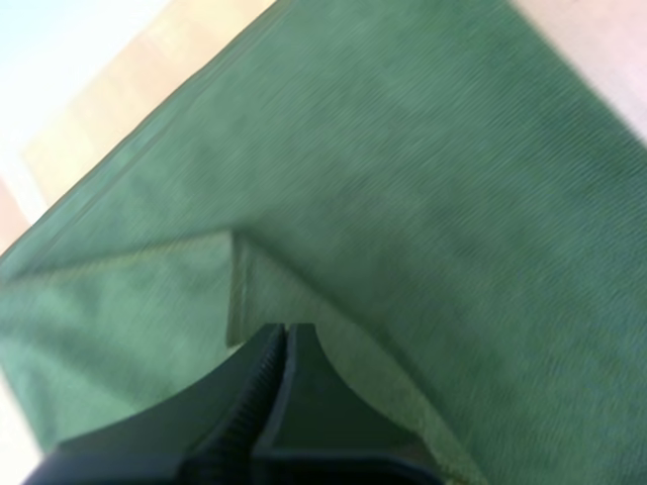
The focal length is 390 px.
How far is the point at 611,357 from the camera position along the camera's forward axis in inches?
6.69

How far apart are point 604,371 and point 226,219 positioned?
0.640 feet

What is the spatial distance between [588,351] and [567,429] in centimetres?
3.7

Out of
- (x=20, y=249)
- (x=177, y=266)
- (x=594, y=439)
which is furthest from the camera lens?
(x=20, y=249)

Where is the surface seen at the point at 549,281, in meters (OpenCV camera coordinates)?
(0.099, 0.019, 0.176)

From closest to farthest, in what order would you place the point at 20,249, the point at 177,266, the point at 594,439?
1. the point at 594,439
2. the point at 177,266
3. the point at 20,249

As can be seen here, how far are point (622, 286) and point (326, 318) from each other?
13.5 cm

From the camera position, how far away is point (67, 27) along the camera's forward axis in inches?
8.28

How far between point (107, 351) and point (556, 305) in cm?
25.0

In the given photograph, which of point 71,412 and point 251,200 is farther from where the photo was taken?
point 71,412

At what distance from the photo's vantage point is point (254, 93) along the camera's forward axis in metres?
0.210

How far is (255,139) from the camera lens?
0.211 m

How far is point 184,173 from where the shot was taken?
222mm

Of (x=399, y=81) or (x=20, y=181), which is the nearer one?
(x=399, y=81)

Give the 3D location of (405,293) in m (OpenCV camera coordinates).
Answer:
(0.037, 0.026, 0.192)

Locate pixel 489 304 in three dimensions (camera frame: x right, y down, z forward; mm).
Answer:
(74, 30, 182)

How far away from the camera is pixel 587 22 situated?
0.171 m

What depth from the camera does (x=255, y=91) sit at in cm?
21.0

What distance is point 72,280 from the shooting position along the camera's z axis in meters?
0.245

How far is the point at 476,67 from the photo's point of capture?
0.595ft

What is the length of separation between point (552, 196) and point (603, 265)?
1.44 inches

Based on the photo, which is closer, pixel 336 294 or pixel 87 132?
pixel 336 294

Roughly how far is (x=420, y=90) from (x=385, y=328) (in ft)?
0.387
